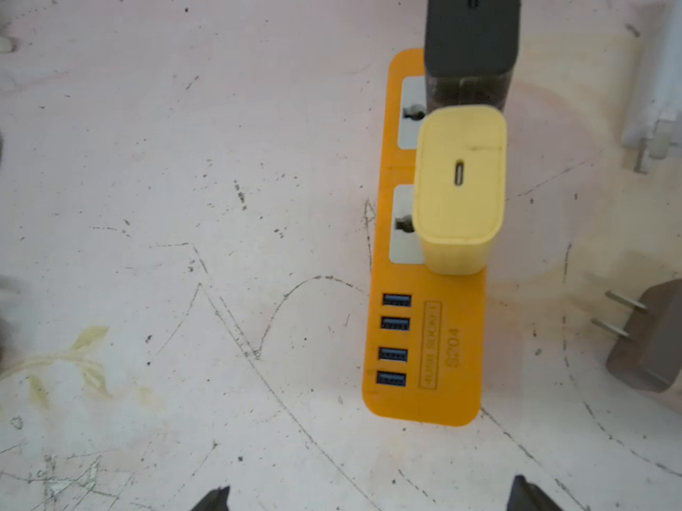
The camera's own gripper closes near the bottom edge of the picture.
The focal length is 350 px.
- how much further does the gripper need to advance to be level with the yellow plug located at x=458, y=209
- Approximately 1.8 in
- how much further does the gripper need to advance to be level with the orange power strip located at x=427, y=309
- Approximately 2.8 in
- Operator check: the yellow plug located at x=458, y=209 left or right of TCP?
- Right
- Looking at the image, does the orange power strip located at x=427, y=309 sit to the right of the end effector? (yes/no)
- Yes
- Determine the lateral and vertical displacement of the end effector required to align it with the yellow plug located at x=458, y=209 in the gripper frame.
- 1.1 in right, 2.5 in up
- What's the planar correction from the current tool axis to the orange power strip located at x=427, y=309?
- 0.9 in right, 0.8 in up
